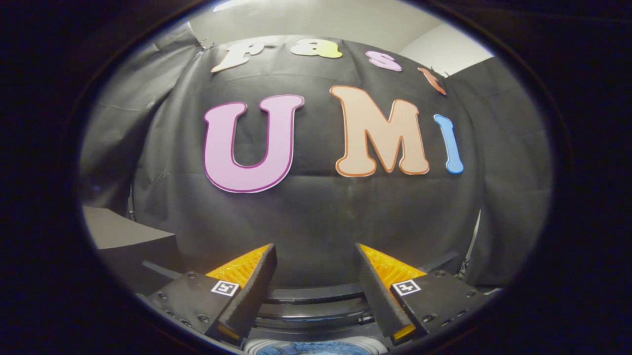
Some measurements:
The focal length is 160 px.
Q1. distance camera the small square black-and-white marker @ (224,287)
A1. 5.8 centimetres or so.

Q2. How far are the small square black-and-white marker @ (224,287) and the point at (269,188) from each other?
A2. They're about 32.9 centimetres apart.

Q3. For this image, is the point at (269,188) less than 50 centimetres away from the camera? True or false?
A3. True.

Q4. Give me the range from the camera to the point at (302,110).
A4. Looks like 39.8 centimetres.

Q5. Which is closer to where the photo was taken from, the point at (320,280) or the point at (434,233)?
A5. The nearer one is the point at (320,280).

Q6. Find the distance between the point at (406,136) and the camera.
A6. Looks like 43.1 centimetres.

